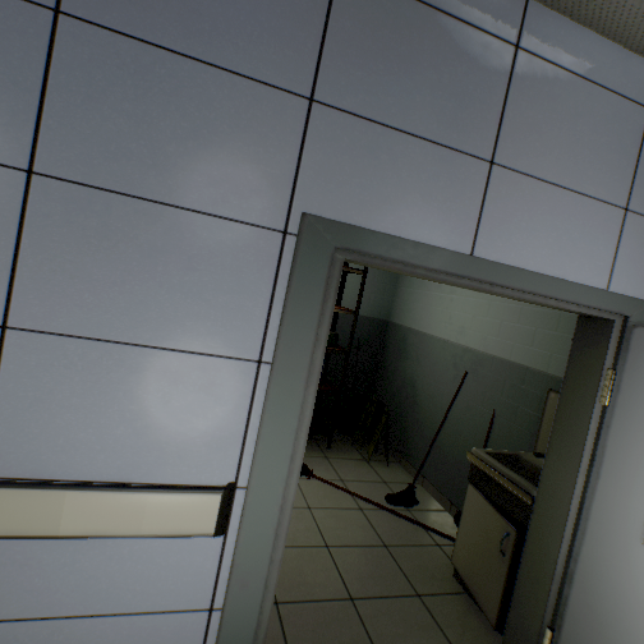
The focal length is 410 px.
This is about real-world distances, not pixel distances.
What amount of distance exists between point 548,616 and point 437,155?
7.78ft

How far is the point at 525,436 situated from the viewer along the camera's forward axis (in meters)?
3.40

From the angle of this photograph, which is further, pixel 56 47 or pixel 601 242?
pixel 601 242

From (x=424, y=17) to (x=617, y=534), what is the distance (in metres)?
2.40

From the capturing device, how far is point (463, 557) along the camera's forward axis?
3.02 meters

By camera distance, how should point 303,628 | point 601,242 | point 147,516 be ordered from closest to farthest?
point 147,516 → point 601,242 → point 303,628

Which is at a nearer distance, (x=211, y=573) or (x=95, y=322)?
(x=95, y=322)

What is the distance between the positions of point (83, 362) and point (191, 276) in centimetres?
45

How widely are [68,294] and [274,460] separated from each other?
3.04 ft

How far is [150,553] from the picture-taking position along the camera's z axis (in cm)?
153

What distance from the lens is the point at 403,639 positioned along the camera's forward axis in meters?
2.51

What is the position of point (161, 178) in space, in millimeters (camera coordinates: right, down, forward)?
(-536, -484, 1336)

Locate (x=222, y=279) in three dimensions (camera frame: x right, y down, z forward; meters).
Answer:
(-0.35, -0.16, 1.45)

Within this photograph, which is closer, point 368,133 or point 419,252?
point 368,133

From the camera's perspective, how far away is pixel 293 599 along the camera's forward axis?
2625mm

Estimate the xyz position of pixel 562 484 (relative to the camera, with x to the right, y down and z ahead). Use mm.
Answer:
(1253, 840, 2191)

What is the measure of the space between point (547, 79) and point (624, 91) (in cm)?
45

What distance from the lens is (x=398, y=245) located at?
1.60m

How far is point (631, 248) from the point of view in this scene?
2.02 m

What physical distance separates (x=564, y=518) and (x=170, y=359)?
6.88ft

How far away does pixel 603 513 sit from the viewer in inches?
78.6

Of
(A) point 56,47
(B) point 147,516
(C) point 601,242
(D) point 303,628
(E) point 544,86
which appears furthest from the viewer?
(D) point 303,628

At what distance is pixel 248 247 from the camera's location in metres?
1.46
